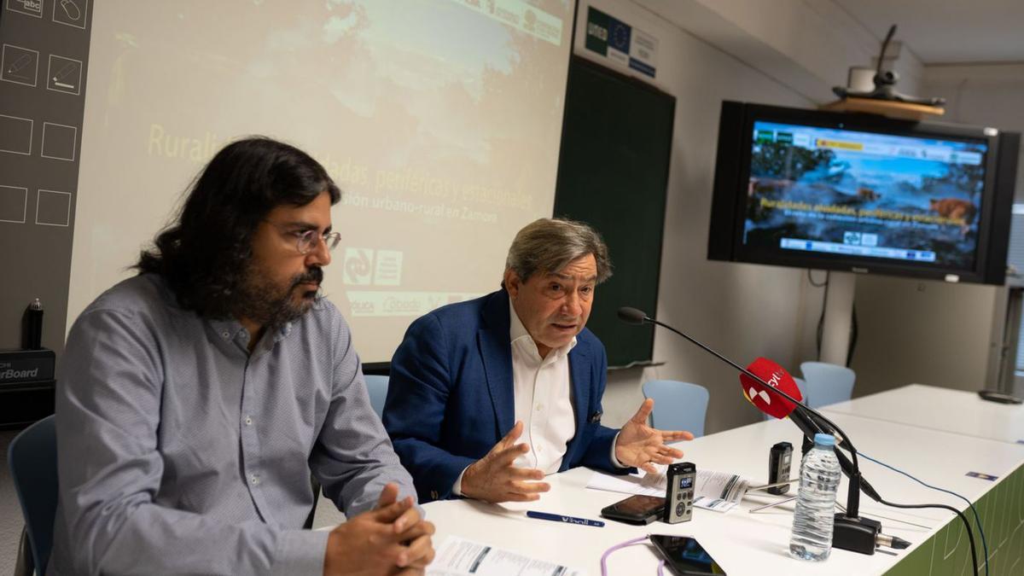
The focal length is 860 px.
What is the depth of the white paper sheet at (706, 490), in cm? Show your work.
Opposite edges: (591, 476), (743, 495)
Real size across the view: about 37.4 cm
Size in the image = sqrt((743 - 591)^2 + (495 - 476)^2) = 153 px
Distance = focal length * real size / size in the image = 860 * 37.4 / 153 = 210.2 cm
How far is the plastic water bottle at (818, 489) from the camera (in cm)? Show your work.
Opposite edges: (825, 434), (808, 561)
Real size across the view: about 25.2 cm
Size in the image = sqrt((825 - 808)^2 + (561 - 434)^2) = 128 px
Distance = focal length * real size / size in the image = 860 * 25.2 / 128 = 169.3 cm
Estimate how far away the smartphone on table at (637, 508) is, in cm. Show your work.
Opposite edges: (601, 510), (664, 510)
Real size across the view: about 13.3 cm
Size in the image = 664 - 601 = 63 px
Distance = focal length * real size / size in the image = 860 * 13.3 / 63 = 181.6 cm
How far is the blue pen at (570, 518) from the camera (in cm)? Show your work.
Opposite edges: (525, 513), (605, 525)
Real size across the view: about 16.2 cm
Size in the image = sqrt((605 - 525)^2 + (525 - 513)^2) = 81 px
Distance = focal length * real size / size in the image = 860 * 16.2 / 81 = 172.0 cm
